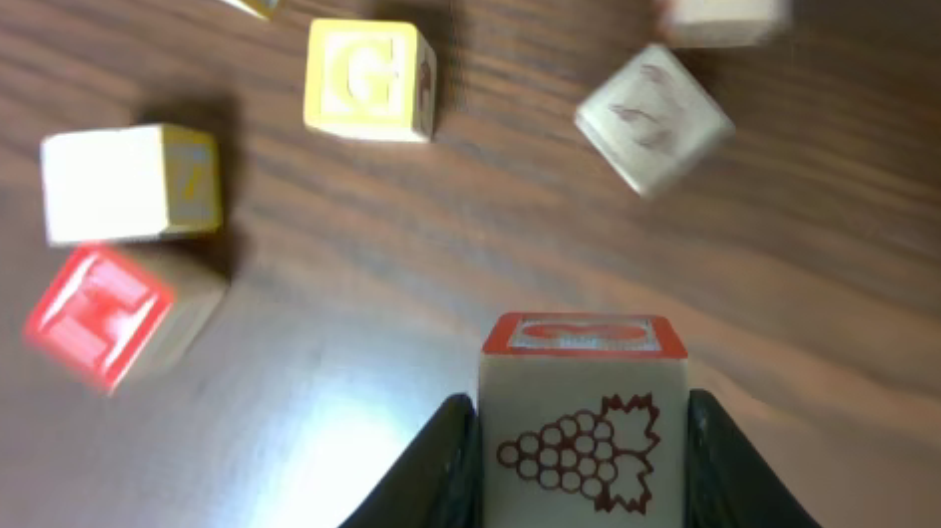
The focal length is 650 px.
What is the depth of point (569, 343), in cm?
9.4
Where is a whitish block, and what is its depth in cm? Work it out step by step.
Position in the image: (583, 373)
Opposite edges: (483, 439), (685, 444)
Apparent size = √((685 - 483)² + (444 - 439)²) = 202 px
Physical size ≈ 2.7 cm
Distance = focal length × physical size / apparent size = 650 × 2.7 / 202 = 8.7 cm
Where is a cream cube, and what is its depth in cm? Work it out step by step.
Position in the image: (130, 176)
Opposite edges: (125, 127), (135, 238)
Apparent size = √((135 - 125)² + (238 - 127)²) = 111 px
Physical size ≈ 3.1 cm
Distance = focal length × physical size / apparent size = 650 × 3.1 / 111 = 18.2 cm
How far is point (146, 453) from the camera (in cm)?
20.7
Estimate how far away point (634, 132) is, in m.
0.180
